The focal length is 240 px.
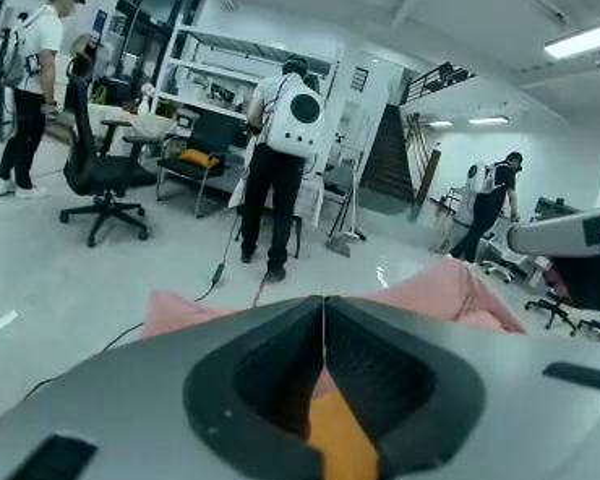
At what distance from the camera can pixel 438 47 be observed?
2218 mm

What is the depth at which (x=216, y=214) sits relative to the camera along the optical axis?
92.71 inches

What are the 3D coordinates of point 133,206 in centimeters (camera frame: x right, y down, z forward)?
(-132.5, -20.9, 176.3)

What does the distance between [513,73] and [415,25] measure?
1622 millimetres

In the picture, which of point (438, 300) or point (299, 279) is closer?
point (438, 300)

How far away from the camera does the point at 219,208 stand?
2.484 m

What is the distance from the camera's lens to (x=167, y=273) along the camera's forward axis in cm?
145.8

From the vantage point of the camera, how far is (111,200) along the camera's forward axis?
1.516m

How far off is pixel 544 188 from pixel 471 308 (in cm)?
445.2

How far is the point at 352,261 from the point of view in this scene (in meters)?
2.359

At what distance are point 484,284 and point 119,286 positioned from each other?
5.131 ft

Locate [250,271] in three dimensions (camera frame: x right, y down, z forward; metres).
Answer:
(-0.350, 0.230, 1.771)

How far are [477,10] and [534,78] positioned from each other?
1.404 metres

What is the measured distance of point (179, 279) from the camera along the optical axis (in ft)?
4.769

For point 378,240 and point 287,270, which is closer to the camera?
point 287,270

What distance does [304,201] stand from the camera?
1874 millimetres

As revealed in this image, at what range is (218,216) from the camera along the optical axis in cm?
232.4

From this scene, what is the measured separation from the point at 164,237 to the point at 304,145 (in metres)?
1.242

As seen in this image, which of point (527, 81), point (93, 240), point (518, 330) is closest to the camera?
point (518, 330)

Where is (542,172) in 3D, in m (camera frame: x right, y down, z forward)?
(4.056, -0.888, 2.925)

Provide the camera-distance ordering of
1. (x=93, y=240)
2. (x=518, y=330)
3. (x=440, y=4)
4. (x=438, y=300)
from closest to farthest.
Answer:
(x=518, y=330) < (x=438, y=300) < (x=93, y=240) < (x=440, y=4)

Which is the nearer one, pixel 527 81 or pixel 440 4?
pixel 440 4

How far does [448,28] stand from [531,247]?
3510mm
